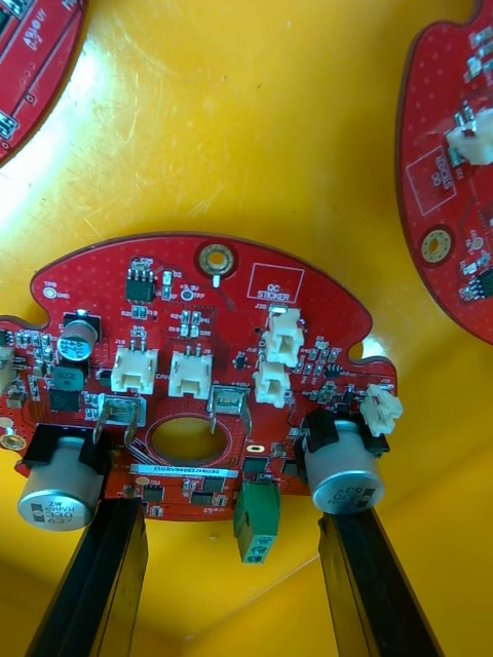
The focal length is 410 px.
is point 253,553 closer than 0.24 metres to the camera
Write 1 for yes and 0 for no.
1
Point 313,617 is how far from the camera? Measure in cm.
12.6 centimetres
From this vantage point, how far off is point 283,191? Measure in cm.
8.2 centimetres
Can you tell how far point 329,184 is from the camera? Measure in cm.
8.2 centimetres
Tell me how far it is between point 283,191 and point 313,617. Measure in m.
0.129 metres
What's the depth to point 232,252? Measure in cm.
7.1 centimetres
